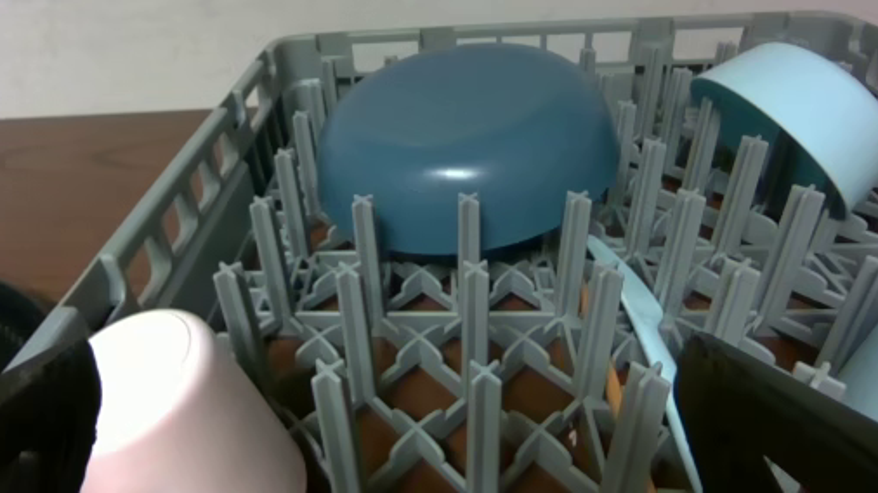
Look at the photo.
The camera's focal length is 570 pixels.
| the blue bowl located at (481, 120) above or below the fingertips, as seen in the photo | above |
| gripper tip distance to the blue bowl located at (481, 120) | 23.7 centimetres |
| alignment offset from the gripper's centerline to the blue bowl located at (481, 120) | right 5.0 centimetres, down 3.1 centimetres |
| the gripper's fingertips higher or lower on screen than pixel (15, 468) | higher |
